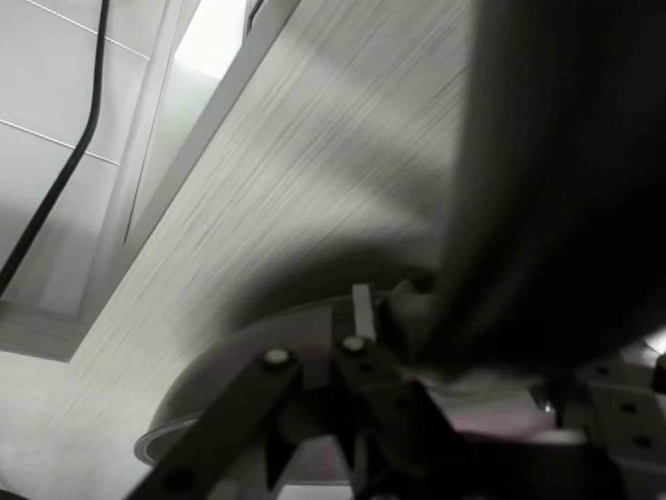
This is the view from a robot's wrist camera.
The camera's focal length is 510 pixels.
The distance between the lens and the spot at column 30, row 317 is 38cm.
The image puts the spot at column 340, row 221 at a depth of 26cm.
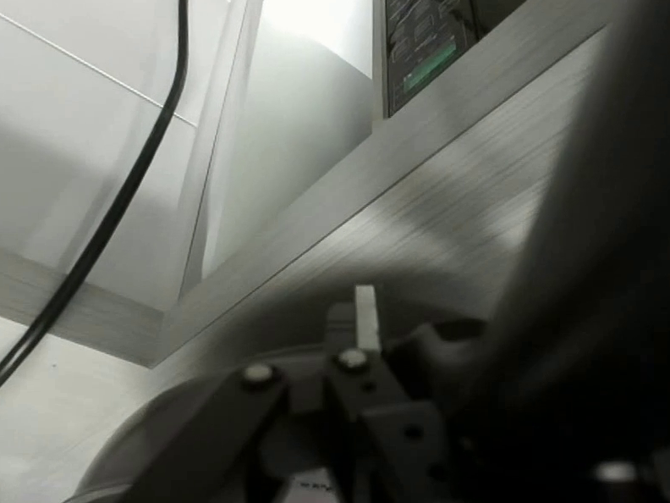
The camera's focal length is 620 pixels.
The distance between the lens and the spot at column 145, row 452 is 21cm.
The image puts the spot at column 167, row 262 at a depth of 44cm.
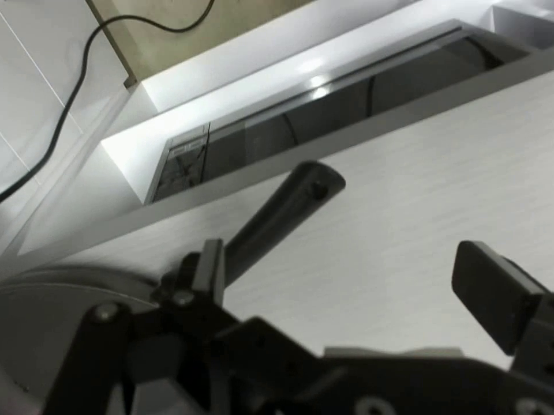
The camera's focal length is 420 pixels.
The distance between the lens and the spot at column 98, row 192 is 72cm.
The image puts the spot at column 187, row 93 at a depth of 113cm.
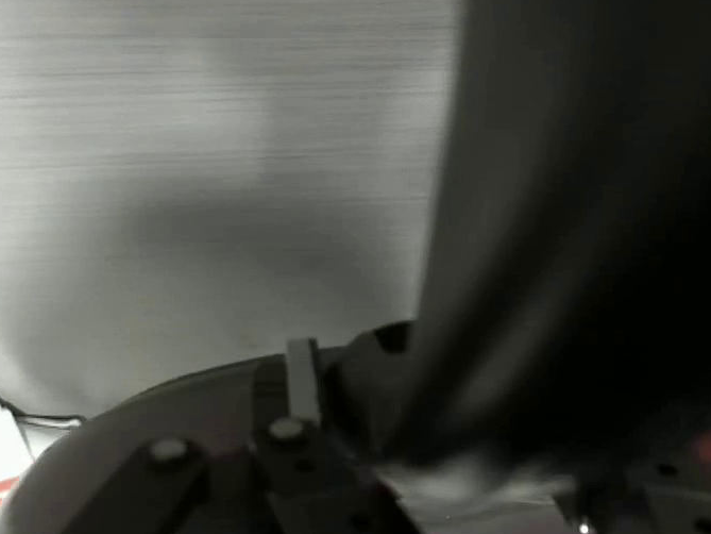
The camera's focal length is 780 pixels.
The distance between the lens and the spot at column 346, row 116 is 28cm.
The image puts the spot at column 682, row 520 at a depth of 10cm.
